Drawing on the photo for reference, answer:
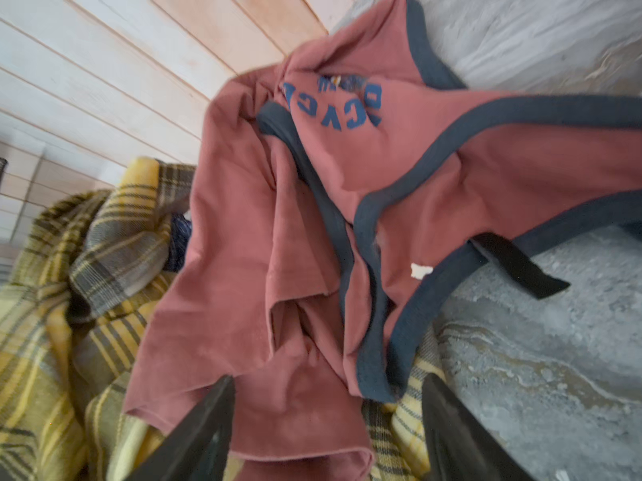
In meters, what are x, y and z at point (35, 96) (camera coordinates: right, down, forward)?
(-0.424, -0.202, 0.405)

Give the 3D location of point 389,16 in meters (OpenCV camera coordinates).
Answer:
(0.062, -0.189, 0.237)

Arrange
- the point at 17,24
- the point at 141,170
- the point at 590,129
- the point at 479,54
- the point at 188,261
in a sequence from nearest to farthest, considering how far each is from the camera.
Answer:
the point at 590,129 < the point at 188,261 < the point at 479,54 < the point at 141,170 < the point at 17,24

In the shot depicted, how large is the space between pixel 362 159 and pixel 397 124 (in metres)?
0.040

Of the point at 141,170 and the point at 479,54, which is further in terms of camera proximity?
the point at 141,170

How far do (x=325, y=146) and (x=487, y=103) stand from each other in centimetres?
11.2

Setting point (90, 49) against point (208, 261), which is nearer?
point (208, 261)

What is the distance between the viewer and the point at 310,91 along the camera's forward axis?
0.794 feet

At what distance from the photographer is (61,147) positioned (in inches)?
18.79

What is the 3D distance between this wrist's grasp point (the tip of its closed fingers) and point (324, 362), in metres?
0.079

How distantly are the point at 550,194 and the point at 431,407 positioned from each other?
136 mm

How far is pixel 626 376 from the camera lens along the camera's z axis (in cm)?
12.6

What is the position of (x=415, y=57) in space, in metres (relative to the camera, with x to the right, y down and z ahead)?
(0.081, -0.148, 0.228)

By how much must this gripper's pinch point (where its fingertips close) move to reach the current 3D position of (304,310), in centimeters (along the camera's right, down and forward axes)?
(-1.2, -0.6, 8.4)

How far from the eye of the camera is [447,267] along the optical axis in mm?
142

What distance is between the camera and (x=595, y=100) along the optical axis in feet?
0.424

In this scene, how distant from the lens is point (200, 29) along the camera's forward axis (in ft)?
1.198

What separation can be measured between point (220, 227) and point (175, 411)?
0.342ft

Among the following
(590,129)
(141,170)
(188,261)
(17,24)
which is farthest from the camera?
(17,24)

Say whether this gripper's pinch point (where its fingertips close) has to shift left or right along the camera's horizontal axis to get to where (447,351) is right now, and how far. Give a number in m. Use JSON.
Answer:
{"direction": "right", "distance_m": 0.082}

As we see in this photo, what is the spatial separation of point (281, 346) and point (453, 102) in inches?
7.43

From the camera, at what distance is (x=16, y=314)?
181 millimetres

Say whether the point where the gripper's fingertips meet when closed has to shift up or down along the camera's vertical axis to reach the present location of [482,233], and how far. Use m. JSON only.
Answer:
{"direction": "up", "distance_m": 0.052}

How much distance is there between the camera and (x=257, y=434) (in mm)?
140

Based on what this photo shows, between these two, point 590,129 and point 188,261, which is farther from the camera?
point 188,261

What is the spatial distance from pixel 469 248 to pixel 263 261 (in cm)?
12.8

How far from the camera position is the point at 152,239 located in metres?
0.239
